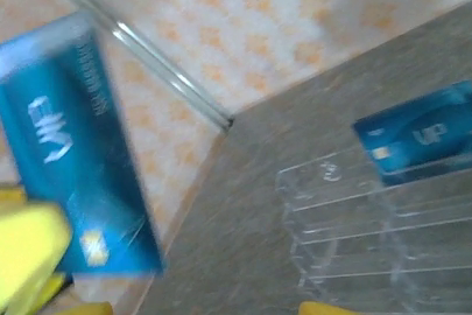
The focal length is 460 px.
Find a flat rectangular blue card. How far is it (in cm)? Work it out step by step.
Pixel: (67, 158)
Edge pixels: (32, 31), (106, 275)
Span in pixels = √((106 - 32)² + (275 - 31)²) = 255 px
Real span ≈ 8.7 cm
Depth = focal length · real span / span in pixels = 460 · 8.7 / 255 = 15.7 cm
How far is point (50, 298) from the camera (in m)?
0.180
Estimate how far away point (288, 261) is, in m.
0.517
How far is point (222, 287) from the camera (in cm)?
58.8
